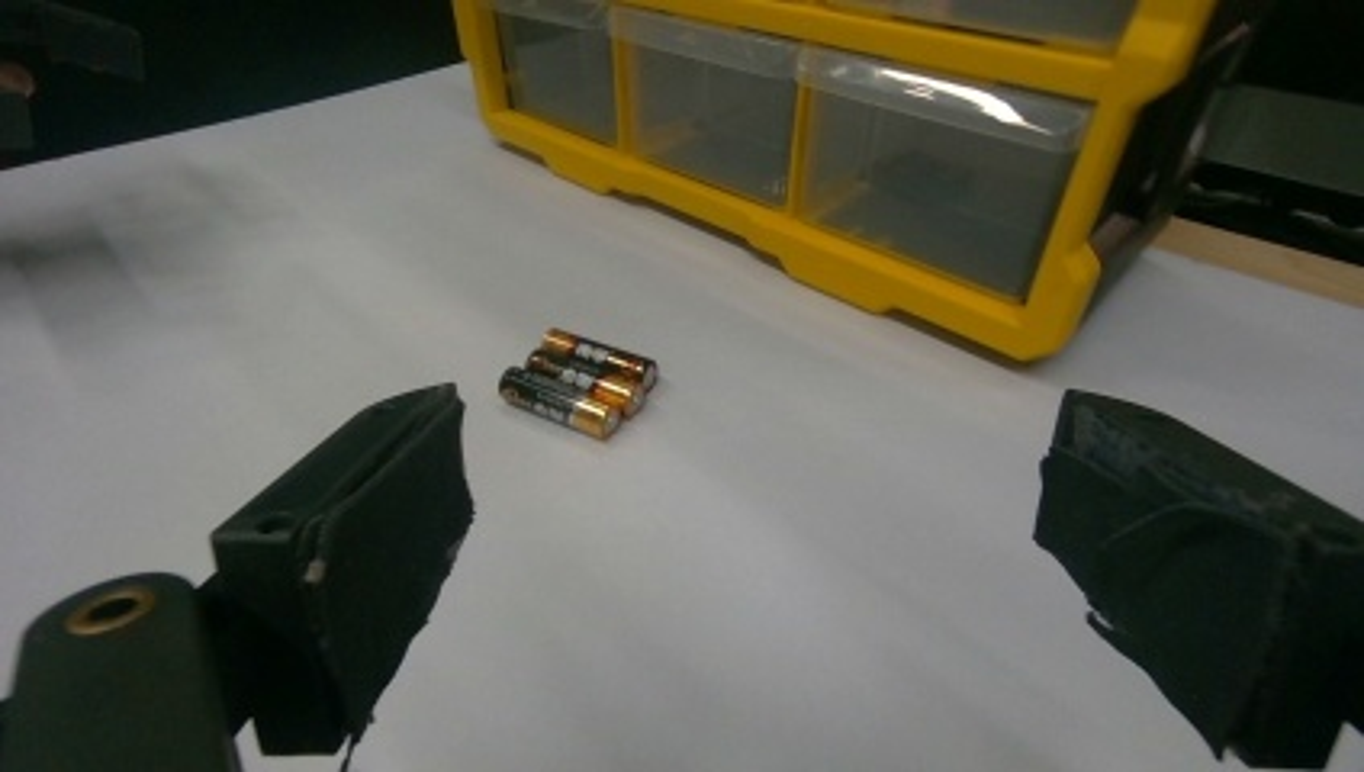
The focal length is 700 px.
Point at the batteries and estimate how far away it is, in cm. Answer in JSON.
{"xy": [577, 384], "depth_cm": 27.1}
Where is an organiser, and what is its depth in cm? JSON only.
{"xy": [902, 268], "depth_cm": 31.0}
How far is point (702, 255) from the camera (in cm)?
36.9
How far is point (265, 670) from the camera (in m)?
0.065
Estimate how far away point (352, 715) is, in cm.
6.7
